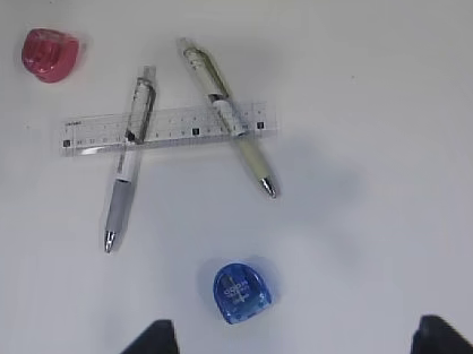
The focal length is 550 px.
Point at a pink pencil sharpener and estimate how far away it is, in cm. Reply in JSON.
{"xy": [49, 49], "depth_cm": 43.5}
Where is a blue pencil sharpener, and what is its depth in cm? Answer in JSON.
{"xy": [242, 295], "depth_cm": 39.3}
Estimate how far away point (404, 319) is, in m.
0.40
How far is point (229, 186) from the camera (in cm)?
42.5
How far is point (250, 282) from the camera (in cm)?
39.4
